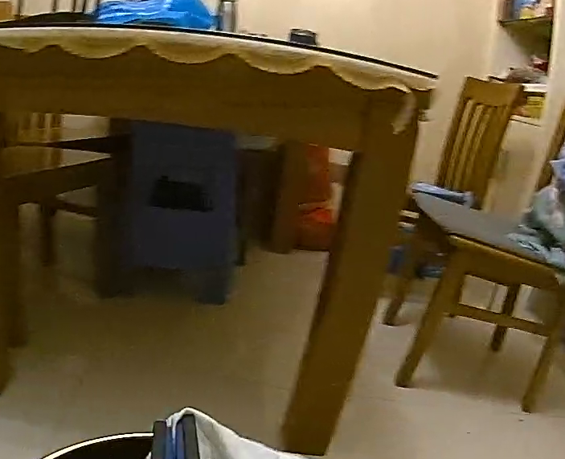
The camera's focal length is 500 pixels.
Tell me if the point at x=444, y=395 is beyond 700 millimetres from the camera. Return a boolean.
true

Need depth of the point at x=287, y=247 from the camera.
~205 centimetres

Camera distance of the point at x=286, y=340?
~138 centimetres

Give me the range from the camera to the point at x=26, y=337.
~113 centimetres

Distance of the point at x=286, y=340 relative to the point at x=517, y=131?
~132 centimetres

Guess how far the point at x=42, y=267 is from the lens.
~152 centimetres

